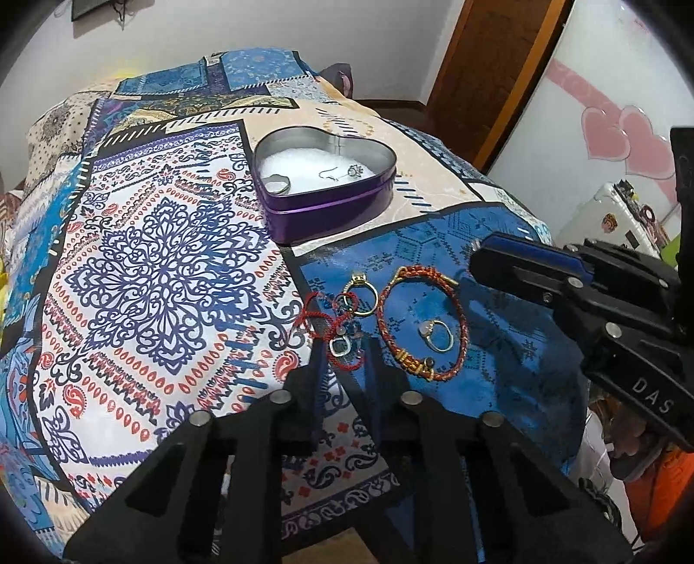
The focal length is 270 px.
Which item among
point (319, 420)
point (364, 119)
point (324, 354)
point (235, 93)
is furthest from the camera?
point (235, 93)

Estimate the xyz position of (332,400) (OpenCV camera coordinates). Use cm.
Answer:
(-0.7, 5.4, 11.1)

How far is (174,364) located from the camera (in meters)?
0.099

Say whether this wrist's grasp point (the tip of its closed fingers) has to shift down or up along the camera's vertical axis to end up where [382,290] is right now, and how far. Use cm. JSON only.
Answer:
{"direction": "up", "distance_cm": 2.9}

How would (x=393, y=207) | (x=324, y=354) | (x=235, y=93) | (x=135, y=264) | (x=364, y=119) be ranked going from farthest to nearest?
(x=235, y=93), (x=364, y=119), (x=393, y=207), (x=135, y=264), (x=324, y=354)

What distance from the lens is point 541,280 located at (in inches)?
3.34

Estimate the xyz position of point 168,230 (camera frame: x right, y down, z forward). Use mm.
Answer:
(-126, -35, 154)

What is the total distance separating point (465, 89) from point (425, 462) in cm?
210.2

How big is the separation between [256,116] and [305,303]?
23.1cm

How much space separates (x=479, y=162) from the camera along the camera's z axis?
102.9 cm

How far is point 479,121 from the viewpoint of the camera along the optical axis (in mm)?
1441

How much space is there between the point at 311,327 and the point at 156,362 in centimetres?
7.9

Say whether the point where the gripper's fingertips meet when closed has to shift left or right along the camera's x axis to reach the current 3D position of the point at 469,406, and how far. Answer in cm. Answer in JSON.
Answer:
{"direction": "right", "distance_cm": 6.3}

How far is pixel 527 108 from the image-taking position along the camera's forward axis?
72.6 cm

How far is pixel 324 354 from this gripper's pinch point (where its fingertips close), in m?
0.027

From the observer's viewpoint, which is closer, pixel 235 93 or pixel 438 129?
pixel 235 93

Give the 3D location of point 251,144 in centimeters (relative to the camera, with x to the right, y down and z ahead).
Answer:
(-9.1, -12.8, 21.8)

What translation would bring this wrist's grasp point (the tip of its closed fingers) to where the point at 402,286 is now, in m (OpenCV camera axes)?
(0.032, -0.031, 0.020)

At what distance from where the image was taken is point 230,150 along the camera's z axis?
0.207m

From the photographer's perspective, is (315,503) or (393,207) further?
(393,207)

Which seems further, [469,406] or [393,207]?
[393,207]

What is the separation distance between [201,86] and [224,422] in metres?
0.725

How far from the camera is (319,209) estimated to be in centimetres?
14.3

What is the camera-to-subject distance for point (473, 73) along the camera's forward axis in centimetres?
127.2

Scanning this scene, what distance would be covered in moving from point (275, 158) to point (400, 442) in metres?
0.194

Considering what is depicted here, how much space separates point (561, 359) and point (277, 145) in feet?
0.864

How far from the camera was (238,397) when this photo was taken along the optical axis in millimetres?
102
